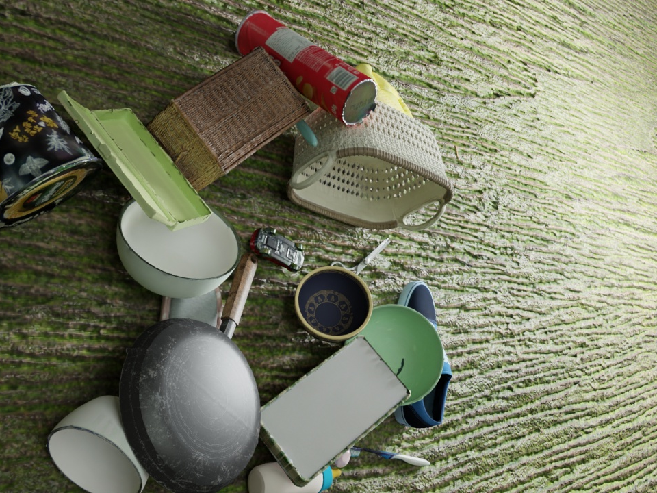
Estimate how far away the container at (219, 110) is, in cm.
84.7
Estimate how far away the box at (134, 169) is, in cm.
74.1
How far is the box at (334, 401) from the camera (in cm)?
85.4
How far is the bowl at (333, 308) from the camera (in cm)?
92.7
